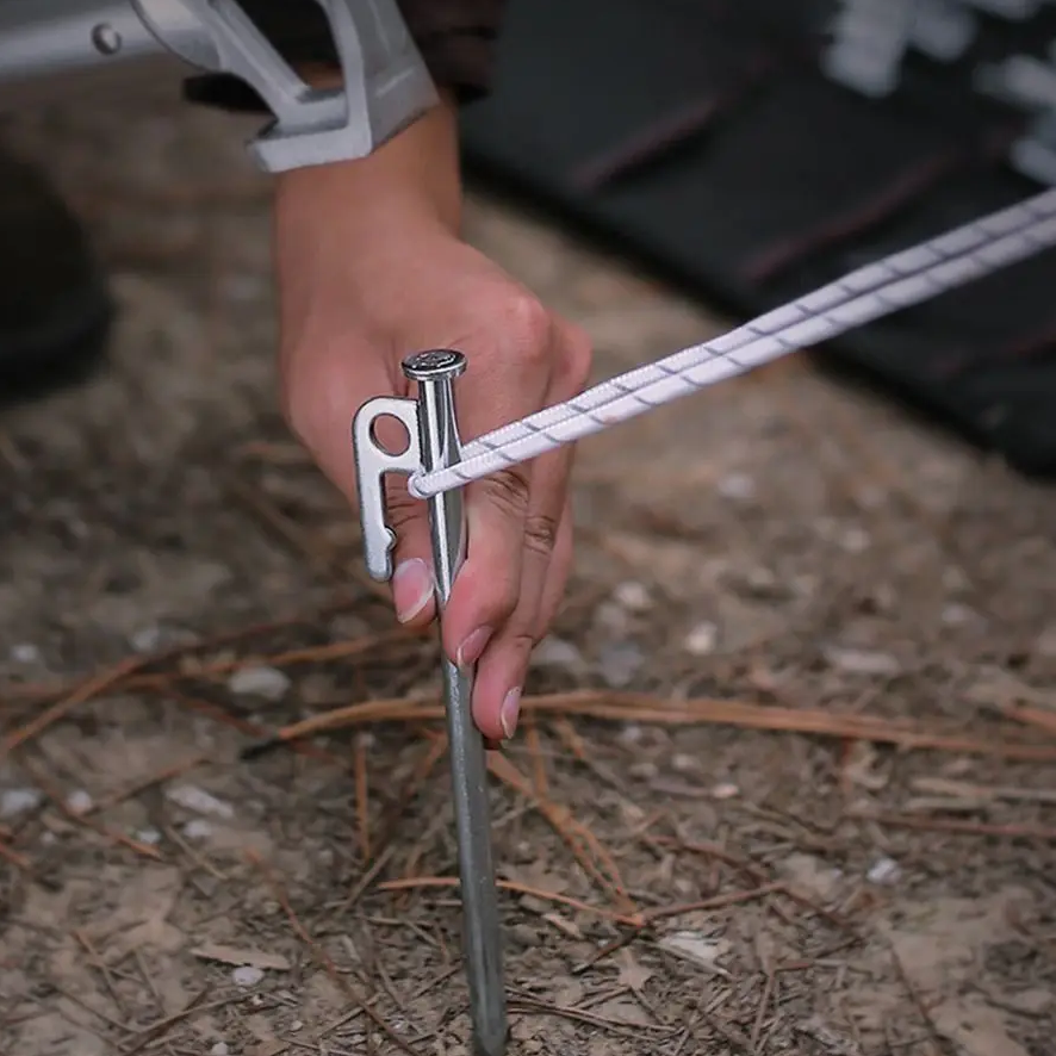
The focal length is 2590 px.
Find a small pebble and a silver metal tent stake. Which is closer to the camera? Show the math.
Small pebble: pixel (863, 662), depth: about 89.9 cm
Silver metal tent stake: pixel (460, 726), depth: about 70.1 cm
Compare the depths: 70.1 < 89.9
Closer to the camera: silver metal tent stake
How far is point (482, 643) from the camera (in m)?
0.696
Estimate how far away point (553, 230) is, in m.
1.161
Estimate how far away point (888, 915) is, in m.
0.789
